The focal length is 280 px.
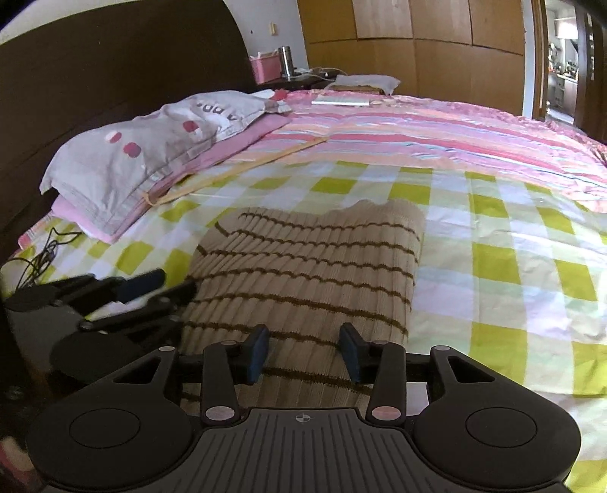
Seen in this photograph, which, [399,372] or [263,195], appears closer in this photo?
[399,372]

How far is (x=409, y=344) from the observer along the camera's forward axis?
0.20 m

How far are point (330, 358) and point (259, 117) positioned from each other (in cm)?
73.8

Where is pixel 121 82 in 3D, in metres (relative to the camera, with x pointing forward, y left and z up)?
(0.646, 0.599, 0.594)

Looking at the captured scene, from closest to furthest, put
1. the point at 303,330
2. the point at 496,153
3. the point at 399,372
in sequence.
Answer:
1. the point at 399,372
2. the point at 303,330
3. the point at 496,153

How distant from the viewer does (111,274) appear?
0.33 meters

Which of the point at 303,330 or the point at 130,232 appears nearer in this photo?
the point at 303,330

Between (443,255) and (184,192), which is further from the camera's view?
(184,192)

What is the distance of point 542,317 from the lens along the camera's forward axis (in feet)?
0.61

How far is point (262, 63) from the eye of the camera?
115.8 cm

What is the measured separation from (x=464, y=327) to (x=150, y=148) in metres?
0.58

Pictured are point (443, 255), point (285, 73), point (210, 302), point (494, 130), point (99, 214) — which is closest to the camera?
point (210, 302)

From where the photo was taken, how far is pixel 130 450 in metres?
0.04

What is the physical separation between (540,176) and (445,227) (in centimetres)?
32.0

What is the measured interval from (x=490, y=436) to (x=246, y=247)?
22.4 centimetres

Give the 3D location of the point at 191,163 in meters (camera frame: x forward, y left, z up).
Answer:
(0.545, 0.241, 0.212)

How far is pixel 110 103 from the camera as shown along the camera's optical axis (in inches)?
24.99

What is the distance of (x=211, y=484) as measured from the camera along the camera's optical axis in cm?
3.5

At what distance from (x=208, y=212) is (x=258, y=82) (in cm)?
119.1

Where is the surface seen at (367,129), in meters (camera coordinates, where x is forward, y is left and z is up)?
(0.640, -0.160, 0.333)

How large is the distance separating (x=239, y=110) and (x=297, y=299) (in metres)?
0.66

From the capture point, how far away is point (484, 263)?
0.810 ft

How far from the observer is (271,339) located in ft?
0.54
